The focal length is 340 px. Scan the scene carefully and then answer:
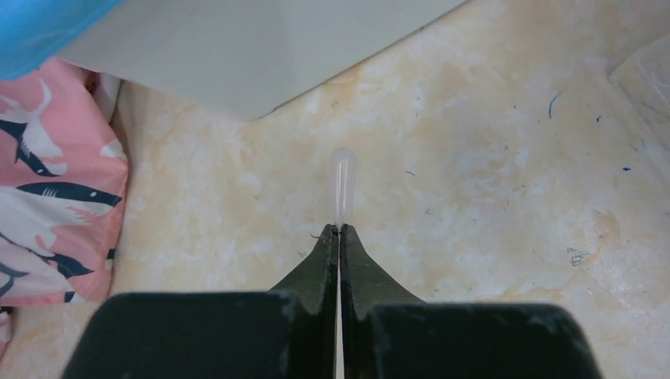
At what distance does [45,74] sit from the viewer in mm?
299

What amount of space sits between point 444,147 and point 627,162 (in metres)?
0.110

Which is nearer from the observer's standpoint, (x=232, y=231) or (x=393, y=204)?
(x=393, y=204)

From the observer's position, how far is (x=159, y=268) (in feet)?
1.039

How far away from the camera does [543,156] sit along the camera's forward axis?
0.734ft

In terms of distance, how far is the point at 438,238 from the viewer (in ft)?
0.789

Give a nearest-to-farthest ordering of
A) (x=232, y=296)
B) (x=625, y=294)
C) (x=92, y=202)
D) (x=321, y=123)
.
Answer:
(x=232, y=296), (x=625, y=294), (x=321, y=123), (x=92, y=202)

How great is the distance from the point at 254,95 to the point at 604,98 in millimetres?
235

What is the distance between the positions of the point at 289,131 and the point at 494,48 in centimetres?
16.6

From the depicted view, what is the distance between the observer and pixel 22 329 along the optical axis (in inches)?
14.51

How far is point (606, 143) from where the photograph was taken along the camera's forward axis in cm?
21.3

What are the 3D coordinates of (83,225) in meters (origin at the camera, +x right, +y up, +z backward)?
(-0.239, -0.033, -0.313)

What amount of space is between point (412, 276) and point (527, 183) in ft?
0.330

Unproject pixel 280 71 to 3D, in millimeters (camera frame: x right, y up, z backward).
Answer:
(-41, 81, -233)

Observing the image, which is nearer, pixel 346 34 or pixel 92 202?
pixel 346 34

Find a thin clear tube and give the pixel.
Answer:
[343, 183]

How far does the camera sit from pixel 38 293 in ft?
1.149

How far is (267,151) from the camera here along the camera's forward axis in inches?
11.43
